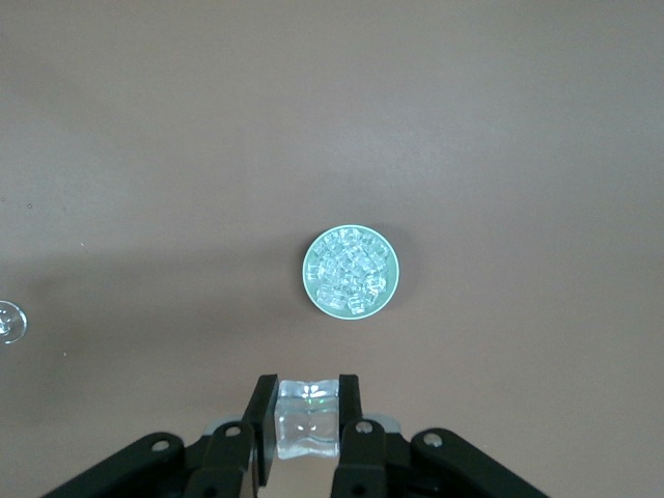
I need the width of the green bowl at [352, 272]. Approximately 13.7 cm.
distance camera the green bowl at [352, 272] Approximately 58.2 cm.
